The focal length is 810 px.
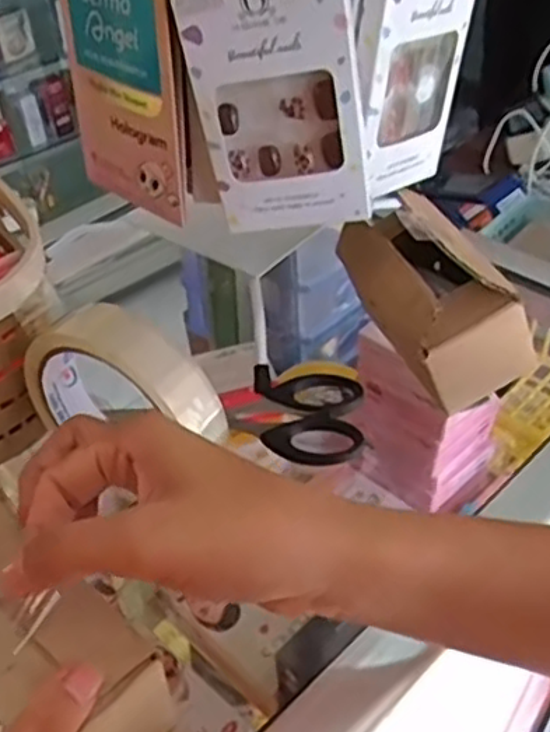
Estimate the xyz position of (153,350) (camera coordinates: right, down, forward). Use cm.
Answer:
(-4.9, -0.6, 32.3)

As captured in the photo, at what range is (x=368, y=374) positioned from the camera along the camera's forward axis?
0.564 meters

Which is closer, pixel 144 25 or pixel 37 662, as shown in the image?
pixel 37 662

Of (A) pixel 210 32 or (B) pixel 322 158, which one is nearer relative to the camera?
(A) pixel 210 32

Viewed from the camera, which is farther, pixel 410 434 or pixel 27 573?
pixel 410 434

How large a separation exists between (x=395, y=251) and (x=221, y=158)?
0.309ft

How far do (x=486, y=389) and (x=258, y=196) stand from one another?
14.8cm

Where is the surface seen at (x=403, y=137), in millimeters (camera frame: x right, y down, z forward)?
(63, -111, 407)

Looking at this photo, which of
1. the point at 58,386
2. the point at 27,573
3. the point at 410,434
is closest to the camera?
the point at 27,573

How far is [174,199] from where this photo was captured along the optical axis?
1.280ft

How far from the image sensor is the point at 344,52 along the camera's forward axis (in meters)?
0.335

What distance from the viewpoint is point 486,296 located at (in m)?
0.375

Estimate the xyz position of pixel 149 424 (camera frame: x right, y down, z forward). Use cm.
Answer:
(-4.3, 2.0, 27.6)

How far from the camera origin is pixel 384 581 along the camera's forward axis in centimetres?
25.5

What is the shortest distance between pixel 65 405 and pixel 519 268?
0.294 meters

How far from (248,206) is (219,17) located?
0.085m

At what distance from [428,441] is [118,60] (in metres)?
0.317

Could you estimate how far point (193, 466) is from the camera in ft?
0.856

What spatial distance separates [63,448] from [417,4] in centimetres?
24.0

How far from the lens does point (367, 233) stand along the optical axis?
0.411 m

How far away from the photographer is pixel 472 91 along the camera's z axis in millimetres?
2712

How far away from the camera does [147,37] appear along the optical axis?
34.8 cm

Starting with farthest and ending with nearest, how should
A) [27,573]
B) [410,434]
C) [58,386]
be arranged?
[410,434] > [58,386] > [27,573]
